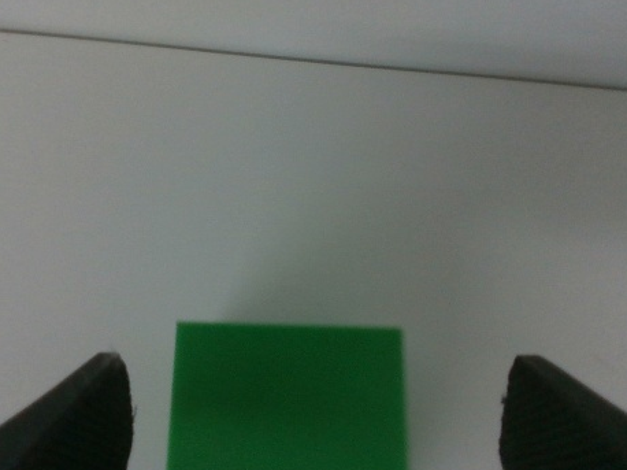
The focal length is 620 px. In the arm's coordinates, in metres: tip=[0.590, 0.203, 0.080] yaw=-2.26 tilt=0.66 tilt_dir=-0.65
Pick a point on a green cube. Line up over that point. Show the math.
Green cube: at (289, 400)
Spot straight below the gripper: (313, 404)
Offset right in the picture ≈ -0.006 m
Offset up in the picture ≈ 0.001 m
Picture right, in the arm's axes = (cos(yaw), sin(yaw)) = (cos(-2.26), sin(-2.26)) = (-0.636, -0.772)
Picture up, in the arm's axes = (-sin(yaw), cos(yaw)) = (0.772, -0.636)
Move = offset right × picture right + offset up × picture up = -0.006 × (-0.636, -0.772) + 0.001 × (0.772, -0.636) = (0.005, 0.004) m
New position = tip + move = (0.590, 0.203) + (0.005, 0.004) = (0.595, 0.207) m
Distance to move = √(0.005² + 0.004²) = 0.006 m
Lined up to begin with (within 0.02 m)? 0.006 < 0.02, so yes
